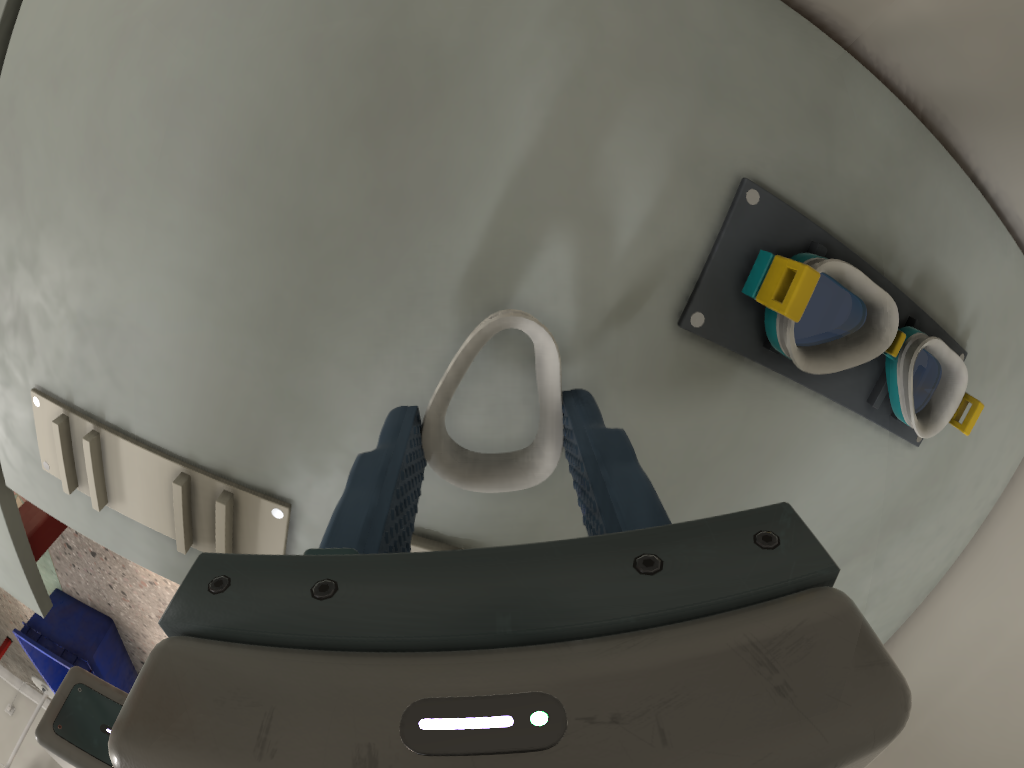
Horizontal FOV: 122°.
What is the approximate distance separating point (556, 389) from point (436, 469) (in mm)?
49

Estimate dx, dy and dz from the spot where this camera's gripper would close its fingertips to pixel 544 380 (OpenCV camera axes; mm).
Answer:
(17, -15, -11)

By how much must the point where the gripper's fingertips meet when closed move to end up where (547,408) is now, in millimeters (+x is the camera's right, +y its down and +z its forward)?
(18, -6, -7)

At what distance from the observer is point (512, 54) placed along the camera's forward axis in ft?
0.477

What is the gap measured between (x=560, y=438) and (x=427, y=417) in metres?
0.044

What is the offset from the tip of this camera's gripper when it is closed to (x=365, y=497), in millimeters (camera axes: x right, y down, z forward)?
(-29, 14, -53)

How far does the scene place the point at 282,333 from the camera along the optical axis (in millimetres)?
183

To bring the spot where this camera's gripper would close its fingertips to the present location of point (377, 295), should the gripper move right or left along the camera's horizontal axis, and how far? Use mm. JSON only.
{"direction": "left", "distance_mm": 45}

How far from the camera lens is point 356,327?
0.604 ft

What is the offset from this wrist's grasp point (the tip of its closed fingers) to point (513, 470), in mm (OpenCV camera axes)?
(7, 17, 3)

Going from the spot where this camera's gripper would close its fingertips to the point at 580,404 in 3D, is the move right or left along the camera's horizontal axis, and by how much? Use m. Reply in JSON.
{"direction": "right", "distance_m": 0.028}

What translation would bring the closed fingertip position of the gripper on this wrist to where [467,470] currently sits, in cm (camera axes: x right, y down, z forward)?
(-0.9, 1.7, 0.2)

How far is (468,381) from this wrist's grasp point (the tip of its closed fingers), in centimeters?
3.7

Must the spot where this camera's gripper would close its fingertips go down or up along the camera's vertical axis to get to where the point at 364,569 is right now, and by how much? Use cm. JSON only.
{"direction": "down", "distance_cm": 1.6}

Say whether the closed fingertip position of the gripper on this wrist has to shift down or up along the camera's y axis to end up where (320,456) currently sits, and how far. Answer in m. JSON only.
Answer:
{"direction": "down", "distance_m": 0.020}

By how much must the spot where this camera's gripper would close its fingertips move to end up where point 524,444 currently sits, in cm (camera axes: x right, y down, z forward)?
(1.2, 1.3, 4.6)

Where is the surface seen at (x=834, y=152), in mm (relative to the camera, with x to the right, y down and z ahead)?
(141, -101, 161)

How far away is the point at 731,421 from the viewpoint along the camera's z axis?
210 millimetres

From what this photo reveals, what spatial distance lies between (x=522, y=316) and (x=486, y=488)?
0.062 m

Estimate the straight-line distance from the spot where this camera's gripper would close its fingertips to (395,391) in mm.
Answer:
54
